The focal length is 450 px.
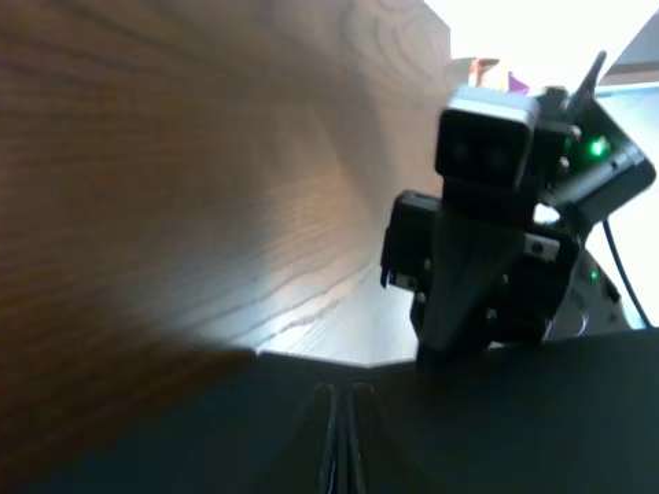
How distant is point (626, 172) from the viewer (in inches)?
10.17

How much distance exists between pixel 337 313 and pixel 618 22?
3.061 feet

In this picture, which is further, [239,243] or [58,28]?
[239,243]

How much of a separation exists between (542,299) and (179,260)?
0.198m

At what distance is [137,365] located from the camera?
0.222 meters

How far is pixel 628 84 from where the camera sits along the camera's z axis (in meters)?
2.426

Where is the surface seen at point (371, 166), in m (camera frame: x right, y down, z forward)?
(0.047, -0.091, 0.503)

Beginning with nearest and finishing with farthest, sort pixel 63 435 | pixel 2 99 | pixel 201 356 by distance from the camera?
pixel 2 99, pixel 63 435, pixel 201 356

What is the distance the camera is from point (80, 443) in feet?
0.643

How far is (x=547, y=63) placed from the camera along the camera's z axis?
1238 mm

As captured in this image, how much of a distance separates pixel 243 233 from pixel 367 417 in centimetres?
23.1

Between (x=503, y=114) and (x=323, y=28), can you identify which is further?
(x=323, y=28)

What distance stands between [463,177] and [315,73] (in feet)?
0.672

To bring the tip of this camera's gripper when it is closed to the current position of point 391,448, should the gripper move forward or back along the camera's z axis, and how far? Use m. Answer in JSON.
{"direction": "back", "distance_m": 0.030}

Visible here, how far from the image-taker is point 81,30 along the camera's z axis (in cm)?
18.6

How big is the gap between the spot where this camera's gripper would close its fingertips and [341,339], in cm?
36.1

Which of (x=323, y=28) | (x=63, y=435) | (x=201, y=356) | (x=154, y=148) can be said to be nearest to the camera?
(x=63, y=435)

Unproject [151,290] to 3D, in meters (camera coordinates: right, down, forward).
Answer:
(-0.090, 0.022, 0.228)

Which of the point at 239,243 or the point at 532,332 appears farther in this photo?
the point at 239,243

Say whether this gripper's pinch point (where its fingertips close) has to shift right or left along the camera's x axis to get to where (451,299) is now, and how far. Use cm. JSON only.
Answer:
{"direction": "right", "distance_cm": 5.2}

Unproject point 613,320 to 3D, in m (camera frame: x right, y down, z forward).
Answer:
(0.197, 0.051, 0.303)

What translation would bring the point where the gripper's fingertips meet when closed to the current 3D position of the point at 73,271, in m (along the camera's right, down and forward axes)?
(-0.109, -0.024, 0.094)

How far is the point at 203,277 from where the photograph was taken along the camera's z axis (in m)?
0.263

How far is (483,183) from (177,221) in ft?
0.525

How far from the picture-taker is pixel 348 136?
43.8cm

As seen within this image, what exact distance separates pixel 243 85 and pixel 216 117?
0.037 meters

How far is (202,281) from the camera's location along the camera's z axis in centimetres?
26.2
